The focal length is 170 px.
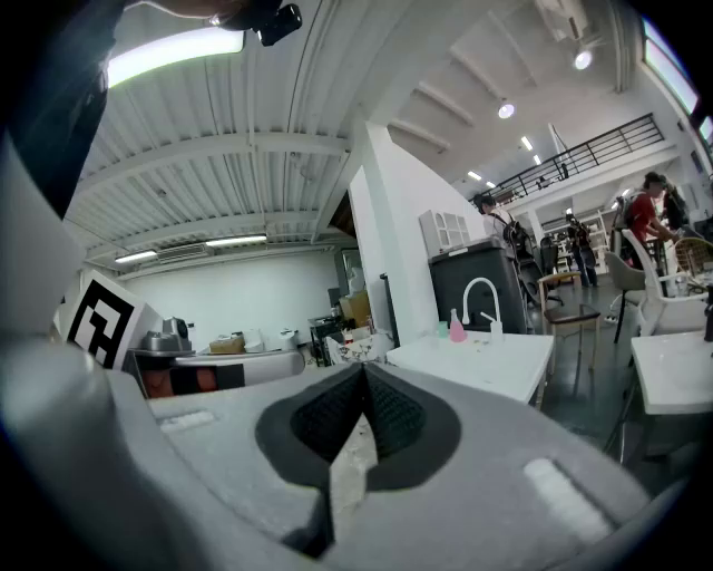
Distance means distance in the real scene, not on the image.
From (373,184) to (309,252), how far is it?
11.444 ft

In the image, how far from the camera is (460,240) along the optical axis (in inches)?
105.40

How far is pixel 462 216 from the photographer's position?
2833mm

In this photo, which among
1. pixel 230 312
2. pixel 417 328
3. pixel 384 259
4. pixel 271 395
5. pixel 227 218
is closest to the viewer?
pixel 271 395

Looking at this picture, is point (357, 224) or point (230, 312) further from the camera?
point (230, 312)

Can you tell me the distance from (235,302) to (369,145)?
425.7 centimetres

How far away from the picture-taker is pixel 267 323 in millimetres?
3846

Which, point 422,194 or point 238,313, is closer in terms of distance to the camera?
point 422,194

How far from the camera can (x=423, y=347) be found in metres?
0.957

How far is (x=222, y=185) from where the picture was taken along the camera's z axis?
5.986 feet

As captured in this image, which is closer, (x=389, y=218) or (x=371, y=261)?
(x=389, y=218)

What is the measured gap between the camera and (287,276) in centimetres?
415.5

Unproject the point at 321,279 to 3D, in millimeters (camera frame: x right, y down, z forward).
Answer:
(-1034, -78, 4467)

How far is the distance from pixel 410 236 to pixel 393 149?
0.855 metres

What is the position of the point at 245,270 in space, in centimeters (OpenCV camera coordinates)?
(-285.8, -29.5, 376.1)

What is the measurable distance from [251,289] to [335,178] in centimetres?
333.5

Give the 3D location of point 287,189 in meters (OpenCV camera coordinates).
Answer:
(-1.123, -1.455, 2.332)

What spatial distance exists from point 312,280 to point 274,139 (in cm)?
340.1

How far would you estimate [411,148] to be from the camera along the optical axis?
14.970 feet

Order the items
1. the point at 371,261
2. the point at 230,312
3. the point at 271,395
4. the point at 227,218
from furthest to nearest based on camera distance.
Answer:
the point at 230,312 → the point at 227,218 → the point at 371,261 → the point at 271,395

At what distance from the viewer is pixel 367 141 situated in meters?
1.220

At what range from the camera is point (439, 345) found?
933 mm

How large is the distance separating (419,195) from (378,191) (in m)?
1.695
